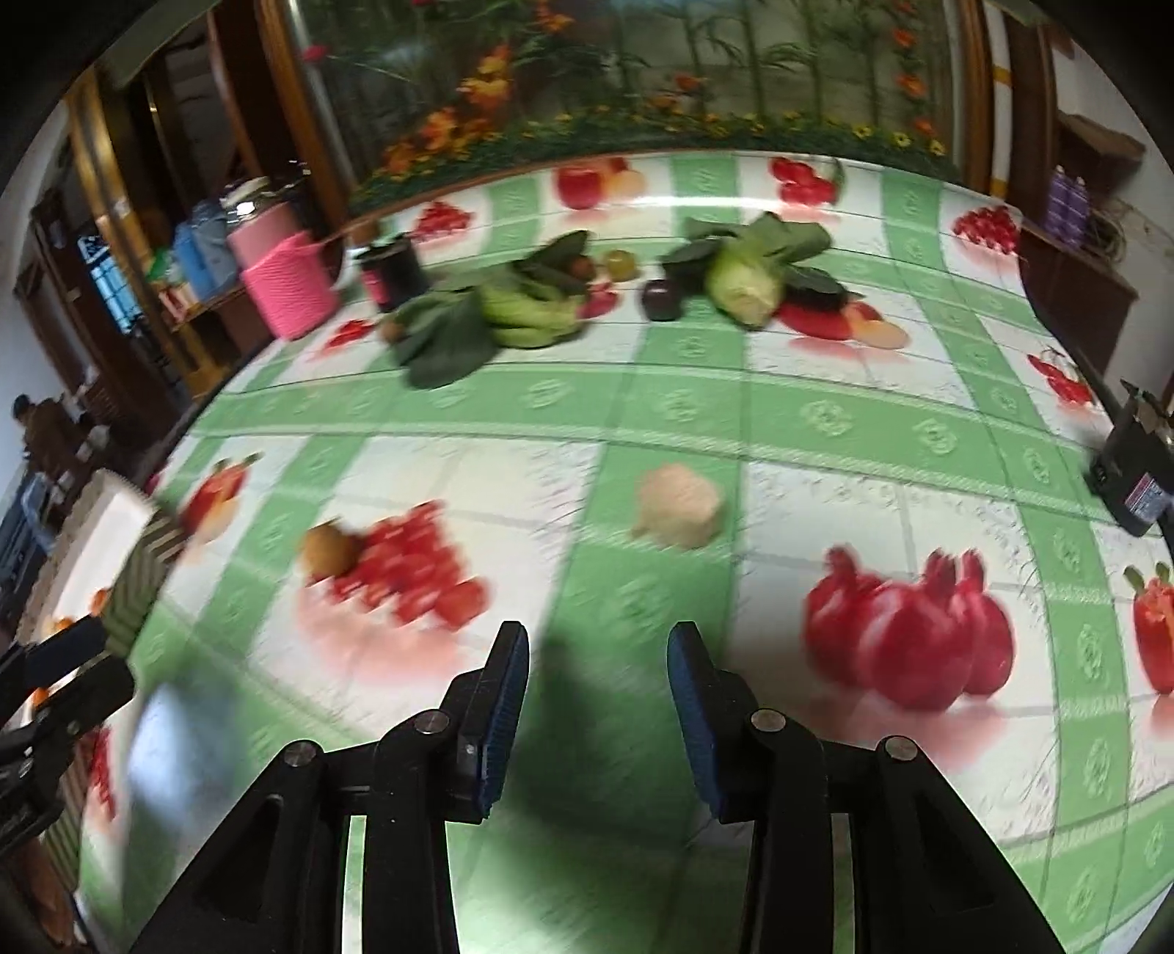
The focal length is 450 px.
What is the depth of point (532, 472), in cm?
18.9
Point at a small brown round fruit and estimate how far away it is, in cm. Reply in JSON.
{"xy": [331, 550], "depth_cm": 16.2}
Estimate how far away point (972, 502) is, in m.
0.14
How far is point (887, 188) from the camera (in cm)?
25.2
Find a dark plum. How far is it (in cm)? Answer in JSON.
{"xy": [660, 301], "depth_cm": 24.1}
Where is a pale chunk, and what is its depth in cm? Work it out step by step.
Pixel: (677, 508)
Opposite edges: (673, 547), (686, 466)
Apparent span = √((686 - 673)² + (547 - 466)²) = 82 px
Physical span ≈ 2.8 cm
Depth = focal length × physical span / apparent span = 450 × 2.8 / 82 = 15.4 cm
